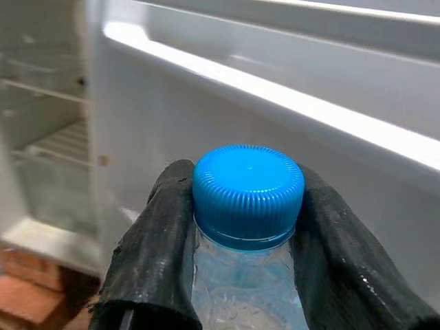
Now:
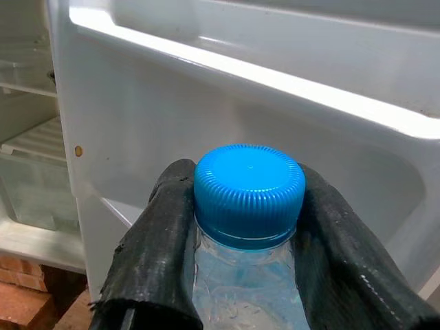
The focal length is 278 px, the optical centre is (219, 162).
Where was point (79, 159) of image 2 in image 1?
[104, 168]
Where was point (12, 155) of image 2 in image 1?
[37, 156]
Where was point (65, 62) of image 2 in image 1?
[98, 74]
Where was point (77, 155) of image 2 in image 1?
[103, 164]
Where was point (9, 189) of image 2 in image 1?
[32, 188]
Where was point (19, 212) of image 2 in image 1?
[40, 212]
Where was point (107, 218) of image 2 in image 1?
[128, 228]
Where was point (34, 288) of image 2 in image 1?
[49, 287]
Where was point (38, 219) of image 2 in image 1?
[57, 219]
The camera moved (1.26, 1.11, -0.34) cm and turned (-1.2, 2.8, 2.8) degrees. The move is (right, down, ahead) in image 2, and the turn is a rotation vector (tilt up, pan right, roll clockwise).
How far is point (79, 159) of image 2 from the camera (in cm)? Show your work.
Match in image 1: (104, 168)
Lens distortion: small
With the camera's turn undone = (104, 168) rotated by (1.2, -2.8, -2.8) degrees = (88, 168)
Disparity in x = 88 - 79 = 9 px, too small to triangulate
Estimated depth ≈ 34.9 cm
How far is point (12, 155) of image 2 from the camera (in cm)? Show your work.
Match in image 1: (37, 156)
Lens distortion: small
With the camera's turn undone = (37, 156) rotated by (1.2, -2.8, -2.8) degrees = (17, 159)
Disparity in x = 17 - 12 = 5 px, too small to triangulate
Estimated depth ≈ 66.1 cm
